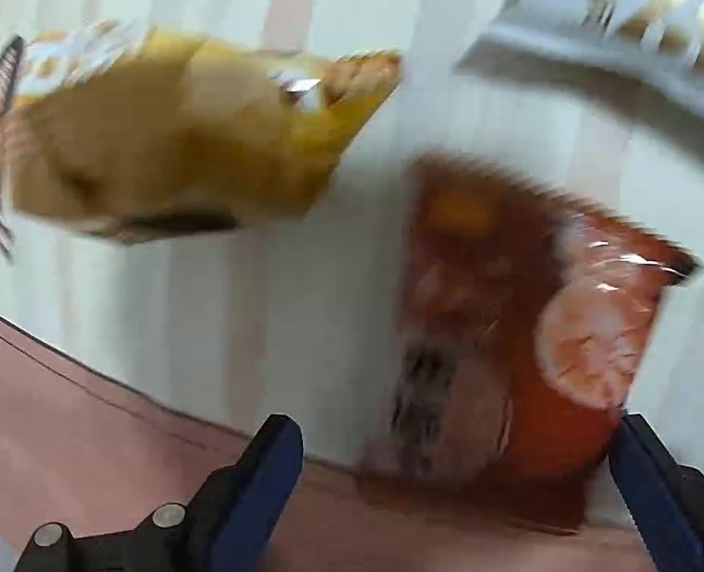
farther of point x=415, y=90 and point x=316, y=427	point x=316, y=427
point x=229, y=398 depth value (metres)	0.127
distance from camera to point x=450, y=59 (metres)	0.084
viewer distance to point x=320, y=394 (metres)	0.116
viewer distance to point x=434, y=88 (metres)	0.086
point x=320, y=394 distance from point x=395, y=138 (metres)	0.064
